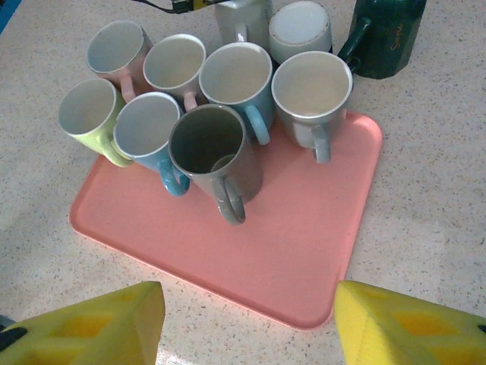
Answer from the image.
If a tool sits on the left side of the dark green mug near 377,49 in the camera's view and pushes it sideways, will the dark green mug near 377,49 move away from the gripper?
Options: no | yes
yes
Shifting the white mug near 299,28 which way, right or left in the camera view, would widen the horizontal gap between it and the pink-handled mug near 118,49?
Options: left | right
right
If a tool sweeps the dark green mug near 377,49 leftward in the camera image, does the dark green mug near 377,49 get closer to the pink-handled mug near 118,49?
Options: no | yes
yes
